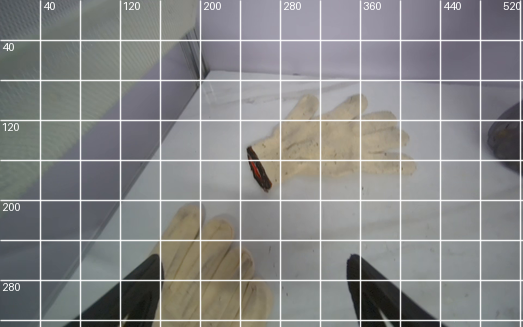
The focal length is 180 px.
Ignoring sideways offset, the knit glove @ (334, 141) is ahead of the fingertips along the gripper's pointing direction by 17.7 cm.
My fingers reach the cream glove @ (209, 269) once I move 4.8 cm to the left, 8.4 cm down and 5.6 cm forward.
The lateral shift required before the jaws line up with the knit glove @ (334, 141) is 10.7 cm to the right.
